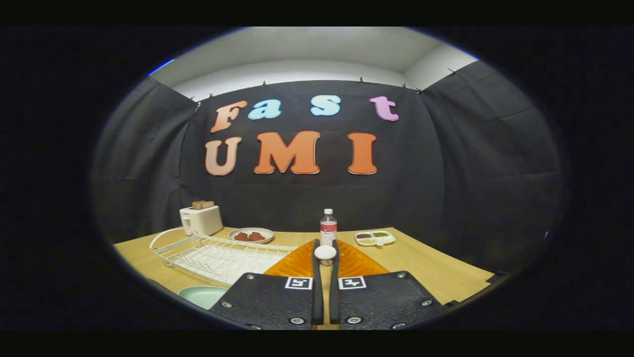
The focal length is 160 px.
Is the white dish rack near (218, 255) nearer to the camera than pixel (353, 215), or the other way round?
the white dish rack near (218, 255)
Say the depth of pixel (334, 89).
78.7 cm
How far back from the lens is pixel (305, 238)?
65.0 cm
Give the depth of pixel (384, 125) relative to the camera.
77.1 cm
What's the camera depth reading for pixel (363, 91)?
78.3 cm
